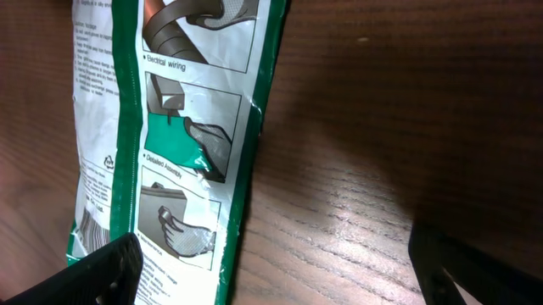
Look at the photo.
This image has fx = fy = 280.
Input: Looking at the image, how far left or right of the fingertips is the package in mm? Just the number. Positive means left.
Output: 40
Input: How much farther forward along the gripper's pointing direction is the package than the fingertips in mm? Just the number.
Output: 49
